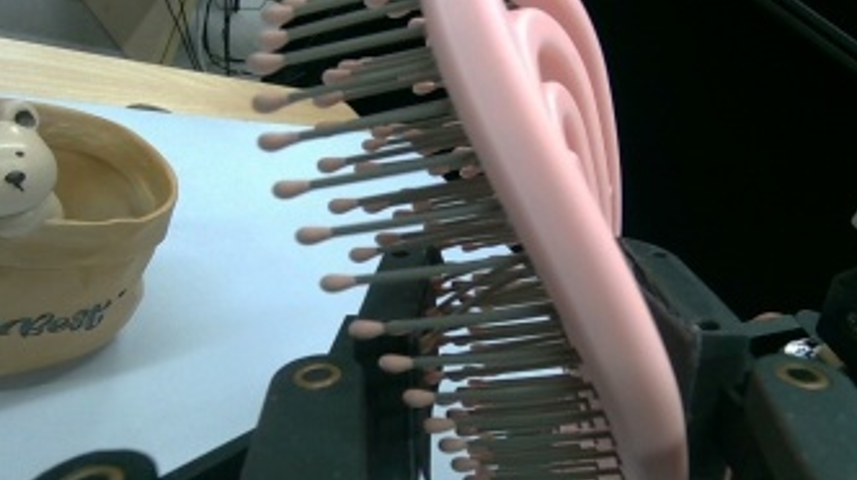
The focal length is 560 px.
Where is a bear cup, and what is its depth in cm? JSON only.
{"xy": [34, 254], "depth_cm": 17.2}
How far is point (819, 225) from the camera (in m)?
0.984
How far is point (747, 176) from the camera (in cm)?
103.8
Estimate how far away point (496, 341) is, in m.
0.083
